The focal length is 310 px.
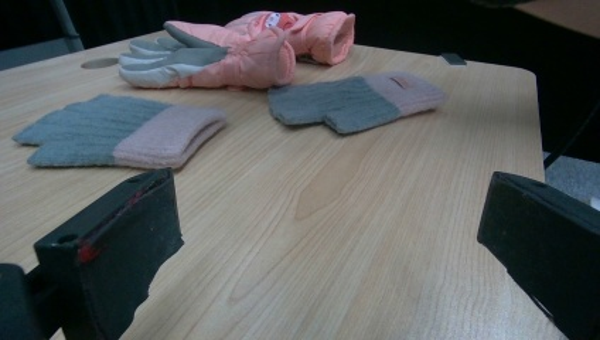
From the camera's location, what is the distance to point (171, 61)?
1.083 ft

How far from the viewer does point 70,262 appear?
0.181 feet

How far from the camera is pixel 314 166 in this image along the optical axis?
223 mm

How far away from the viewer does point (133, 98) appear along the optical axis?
0.982 ft

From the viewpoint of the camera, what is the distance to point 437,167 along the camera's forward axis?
0.22 metres

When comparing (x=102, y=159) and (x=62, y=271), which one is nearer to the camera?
(x=62, y=271)

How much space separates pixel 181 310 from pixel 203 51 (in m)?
0.28

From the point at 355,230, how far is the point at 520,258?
0.10 metres

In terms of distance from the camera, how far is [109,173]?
218 mm

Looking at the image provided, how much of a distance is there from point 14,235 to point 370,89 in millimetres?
286

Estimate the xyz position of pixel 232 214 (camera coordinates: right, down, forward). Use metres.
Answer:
(-0.040, 0.026, 0.184)

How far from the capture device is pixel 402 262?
0.15 m

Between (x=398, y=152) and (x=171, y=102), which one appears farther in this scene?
(x=171, y=102)

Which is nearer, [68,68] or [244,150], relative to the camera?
[244,150]

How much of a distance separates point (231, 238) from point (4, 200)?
0.15 m

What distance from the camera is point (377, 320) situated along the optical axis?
13.2 cm

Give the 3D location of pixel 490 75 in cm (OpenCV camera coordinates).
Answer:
(23.4, -11.6, 37.5)
